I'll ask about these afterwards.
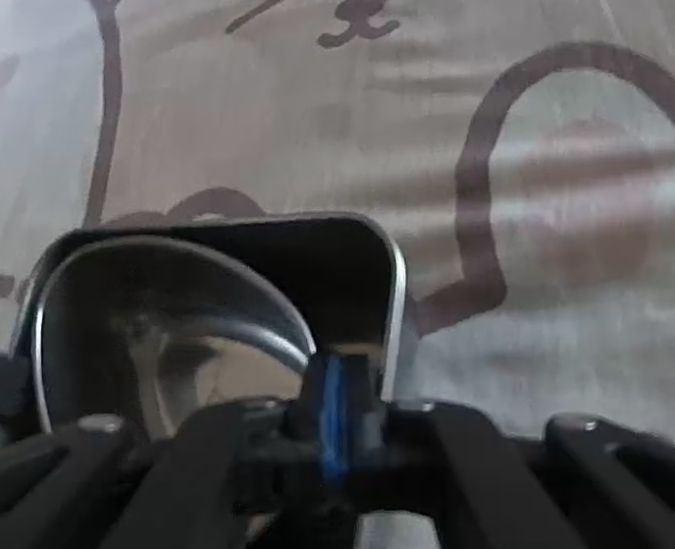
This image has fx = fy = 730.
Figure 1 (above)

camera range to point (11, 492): 75 millimeters
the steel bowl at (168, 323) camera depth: 212 millimeters
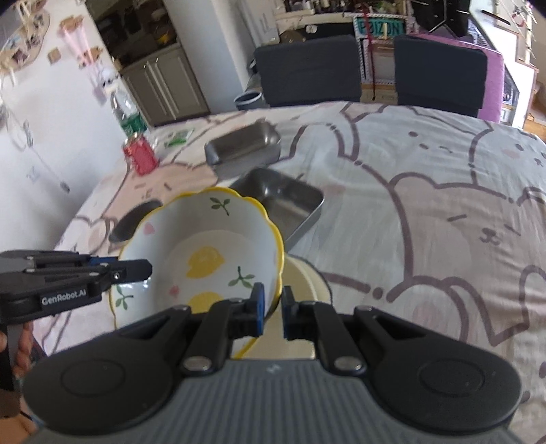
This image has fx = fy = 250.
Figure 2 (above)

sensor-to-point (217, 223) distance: 226 millimeters
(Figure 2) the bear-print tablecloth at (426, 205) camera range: 327 millimeters
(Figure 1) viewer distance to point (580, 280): 207 millimeters
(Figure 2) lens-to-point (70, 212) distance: 871 millimeters
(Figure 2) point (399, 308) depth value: 258 millimeters
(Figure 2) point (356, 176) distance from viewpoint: 396 millimeters
